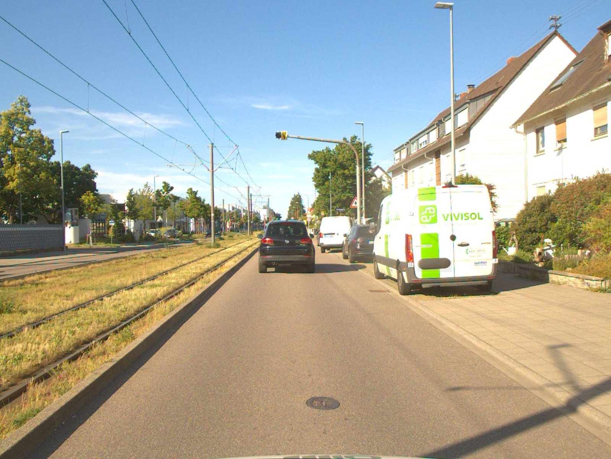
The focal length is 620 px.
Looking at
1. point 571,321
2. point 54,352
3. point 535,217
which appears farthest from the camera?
point 535,217

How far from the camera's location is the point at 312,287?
1530 cm

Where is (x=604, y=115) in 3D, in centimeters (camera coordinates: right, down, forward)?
(1141, -414, 2366)

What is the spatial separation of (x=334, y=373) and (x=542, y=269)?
9.97 meters

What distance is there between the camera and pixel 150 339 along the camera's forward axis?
7.73 meters

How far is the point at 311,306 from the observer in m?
11.8

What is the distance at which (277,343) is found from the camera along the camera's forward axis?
8.19 metres

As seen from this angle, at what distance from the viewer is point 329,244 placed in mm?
34246

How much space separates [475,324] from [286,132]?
21447mm

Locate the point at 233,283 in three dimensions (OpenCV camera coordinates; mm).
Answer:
(-1917, 1370, 16495)

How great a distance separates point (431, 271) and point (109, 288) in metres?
8.24

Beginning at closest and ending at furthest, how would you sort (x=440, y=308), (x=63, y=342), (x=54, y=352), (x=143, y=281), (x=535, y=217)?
(x=54, y=352) < (x=63, y=342) < (x=440, y=308) < (x=143, y=281) < (x=535, y=217)

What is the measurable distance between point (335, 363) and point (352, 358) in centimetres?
24

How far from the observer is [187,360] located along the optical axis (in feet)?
23.2

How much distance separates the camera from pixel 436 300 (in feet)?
40.2

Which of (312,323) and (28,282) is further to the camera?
(28,282)

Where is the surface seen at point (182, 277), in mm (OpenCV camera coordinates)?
(-3702, 1388, 18586)

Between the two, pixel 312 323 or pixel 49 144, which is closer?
pixel 312 323

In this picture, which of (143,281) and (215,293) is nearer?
(215,293)

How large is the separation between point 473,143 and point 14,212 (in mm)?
47840

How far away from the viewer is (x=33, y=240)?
4187 centimetres

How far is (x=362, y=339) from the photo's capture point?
28.0 ft

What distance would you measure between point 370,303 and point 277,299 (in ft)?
6.55
